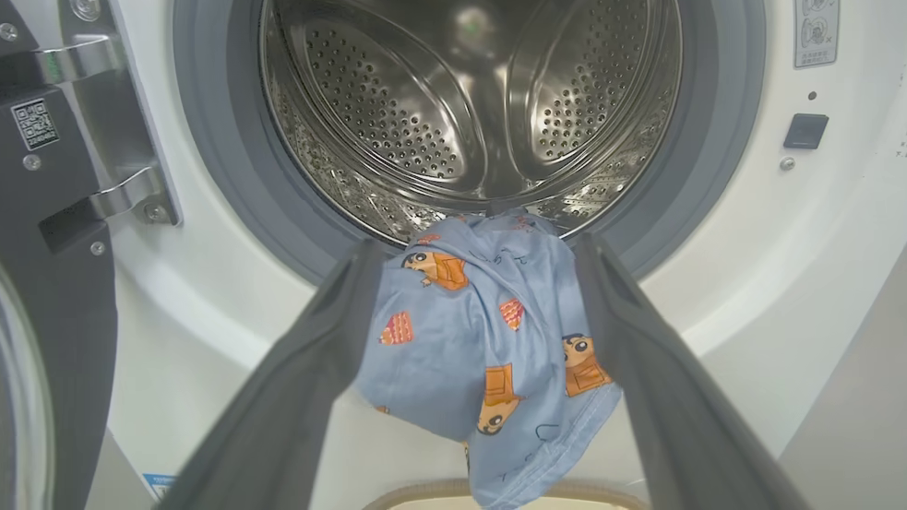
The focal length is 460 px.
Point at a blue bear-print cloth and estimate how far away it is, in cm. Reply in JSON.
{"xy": [483, 370], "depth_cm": 29.5}
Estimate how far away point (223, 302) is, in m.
0.338
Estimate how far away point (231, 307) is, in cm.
34.1
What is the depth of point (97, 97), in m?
0.251
